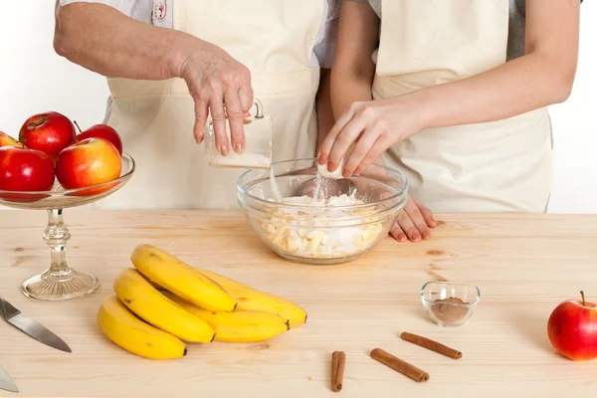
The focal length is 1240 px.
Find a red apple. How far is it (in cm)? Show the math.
Location: (89, 164)
Endpoints: (56, 173), (119, 156)
Apparent span = sqrt((119 - 56)^2 + (173 - 156)^2) = 65 px
Actual span ≈ 8.1 cm
Depth = focal length * actual span / apparent span = 1240 * 8.1 / 65 = 154.5 cm
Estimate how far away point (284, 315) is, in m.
1.468
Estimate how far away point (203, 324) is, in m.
1.418
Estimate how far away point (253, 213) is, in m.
1.688
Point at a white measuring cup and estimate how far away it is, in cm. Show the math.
Location: (252, 140)
Endpoints: (206, 157), (273, 131)
Apparent span = sqrt((273 - 206)^2 + (157 - 131)^2) = 72 px
Actual span ≈ 10.3 cm
Depth = focal length * actual span / apparent span = 1240 * 10.3 / 72 = 177.4 cm
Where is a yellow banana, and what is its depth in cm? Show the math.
Location: (237, 322)
Endpoints: (162, 293), (288, 329)
Apparent span = sqrt((288 - 162)^2 + (329 - 293)^2) = 131 px
Actual span ≈ 15.2 cm
Depth = focal length * actual span / apparent span = 1240 * 15.2 / 131 = 143.9 cm
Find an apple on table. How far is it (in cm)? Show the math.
Location: (574, 328)
Endpoints: (571, 299), (577, 360)
Apparent span = sqrt((577 - 571)^2 + (360 - 299)^2) = 61 px
Actual span ≈ 6.9 cm
Depth = focal length * actual span / apparent span = 1240 * 6.9 / 61 = 140.3 cm
